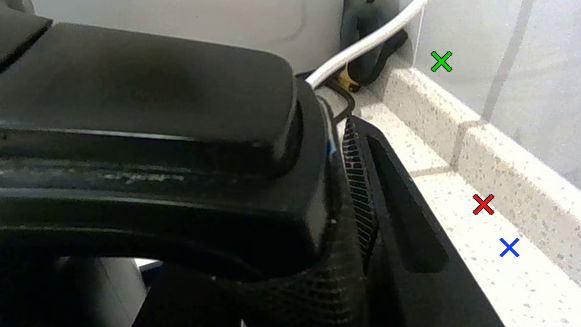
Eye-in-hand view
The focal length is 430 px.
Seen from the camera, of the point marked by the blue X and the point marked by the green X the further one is the point marked by the green X.
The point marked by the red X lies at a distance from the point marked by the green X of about 12 cm.
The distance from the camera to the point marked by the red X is 33 cm.
